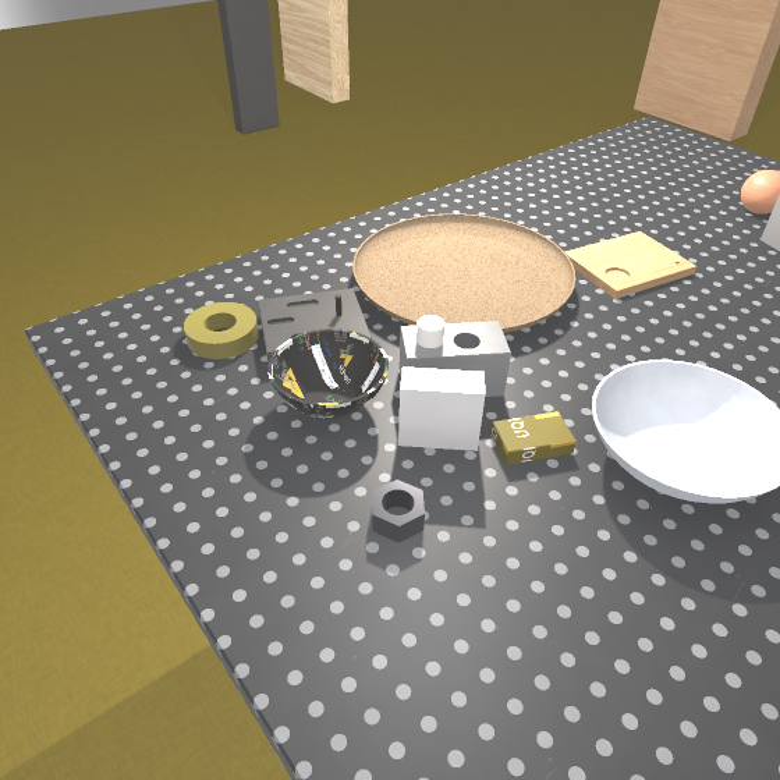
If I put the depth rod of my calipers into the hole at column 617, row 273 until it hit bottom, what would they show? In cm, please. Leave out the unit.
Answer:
0.4
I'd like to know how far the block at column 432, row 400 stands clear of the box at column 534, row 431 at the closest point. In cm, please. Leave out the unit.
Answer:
1.1
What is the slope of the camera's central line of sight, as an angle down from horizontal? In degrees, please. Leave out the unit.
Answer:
41
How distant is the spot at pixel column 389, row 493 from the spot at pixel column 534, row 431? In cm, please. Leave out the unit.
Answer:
14.0
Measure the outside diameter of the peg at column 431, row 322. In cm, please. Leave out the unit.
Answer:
2.4
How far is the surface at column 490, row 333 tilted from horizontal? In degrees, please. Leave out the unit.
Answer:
0
